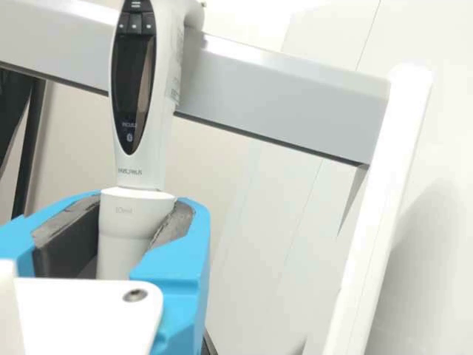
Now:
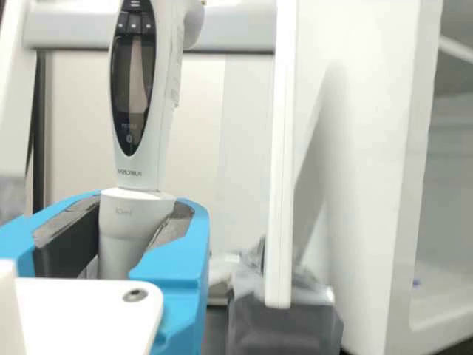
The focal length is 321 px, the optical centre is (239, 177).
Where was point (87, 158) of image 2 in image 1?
[92, 122]
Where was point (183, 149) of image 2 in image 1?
[199, 136]
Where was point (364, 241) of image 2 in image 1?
out of view
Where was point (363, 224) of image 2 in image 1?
out of view
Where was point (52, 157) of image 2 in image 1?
[54, 111]
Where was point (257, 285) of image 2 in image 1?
out of view
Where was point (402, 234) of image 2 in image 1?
out of view
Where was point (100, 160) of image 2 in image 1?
[105, 127]
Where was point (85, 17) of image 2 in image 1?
[70, 31]
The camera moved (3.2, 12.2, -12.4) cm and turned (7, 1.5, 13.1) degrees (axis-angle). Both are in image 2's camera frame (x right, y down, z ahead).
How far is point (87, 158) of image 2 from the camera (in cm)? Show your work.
Match in image 1: (92, 122)
Lens distortion: small
Corrected for the turn = (92, 122) rotated by (-7, -1.5, -13.1) degrees = (79, 197)
Shift in y = 197 − 158 = 39 px
Pixels from centre = 197 − 177 = 20 px
Depth = (focal length × move down − pixels from centre × move ahead) ÷ shift = (321 × 12.2 − 20 × (-12.4)) ÷ 39 = (3916.2 − (-248)) ÷ 39 = 4164.2 ÷ 39 = 106.8 cm
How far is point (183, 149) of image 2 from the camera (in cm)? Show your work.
Match in image 1: (199, 136)
Lens distortion: small
Corrected for the turn = (199, 136) rotated by (-7, -1.5, -13.1) degrees = (187, 186)
Shift in y = 186 − 149 = 37 px
Pixels from centre = 186 − 177 = 9 px
Depth = (focal length × move down − pixels from centre × move ahead) ÷ shift = (321 × 12.2 − 9 × (-12.4)) ÷ 37 = (3916.2 − (-111.6)) ÷ 37 = 4027.8 ÷ 37 = 108.9 cm
